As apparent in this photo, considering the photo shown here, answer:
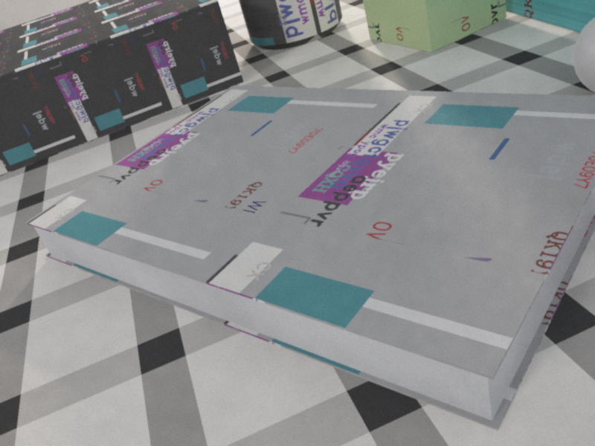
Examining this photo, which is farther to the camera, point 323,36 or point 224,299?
point 323,36

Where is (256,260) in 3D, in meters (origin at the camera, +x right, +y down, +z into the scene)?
(-0.014, 0.013, 0.198)

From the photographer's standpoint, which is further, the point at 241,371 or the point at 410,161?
the point at 410,161

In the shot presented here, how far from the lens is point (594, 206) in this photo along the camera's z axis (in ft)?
0.663

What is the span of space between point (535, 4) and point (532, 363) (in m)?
0.292

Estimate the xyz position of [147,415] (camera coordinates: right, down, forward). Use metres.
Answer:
(-0.047, 0.060, 0.180)

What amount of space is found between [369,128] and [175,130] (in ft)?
0.382

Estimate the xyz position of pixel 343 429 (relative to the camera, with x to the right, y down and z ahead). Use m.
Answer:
(0.013, 0.056, 0.158)

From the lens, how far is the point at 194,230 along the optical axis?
22.6cm

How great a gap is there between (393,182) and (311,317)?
7.3 cm

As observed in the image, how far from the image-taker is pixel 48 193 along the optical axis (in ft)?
1.128

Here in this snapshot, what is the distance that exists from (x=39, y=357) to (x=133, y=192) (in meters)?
0.085

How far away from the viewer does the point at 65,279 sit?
0.849 ft

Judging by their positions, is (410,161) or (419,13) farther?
(419,13)

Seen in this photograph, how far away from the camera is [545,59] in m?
0.325

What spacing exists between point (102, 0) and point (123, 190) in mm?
327

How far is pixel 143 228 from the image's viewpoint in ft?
0.777

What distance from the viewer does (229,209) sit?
232mm

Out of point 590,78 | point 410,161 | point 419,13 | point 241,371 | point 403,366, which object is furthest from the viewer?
point 419,13

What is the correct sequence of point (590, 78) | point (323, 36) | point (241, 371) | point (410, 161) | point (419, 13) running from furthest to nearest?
point (323, 36)
point (419, 13)
point (590, 78)
point (410, 161)
point (241, 371)

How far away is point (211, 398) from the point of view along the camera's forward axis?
180 mm

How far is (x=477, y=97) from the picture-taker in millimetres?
260

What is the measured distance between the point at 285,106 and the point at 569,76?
0.148 m
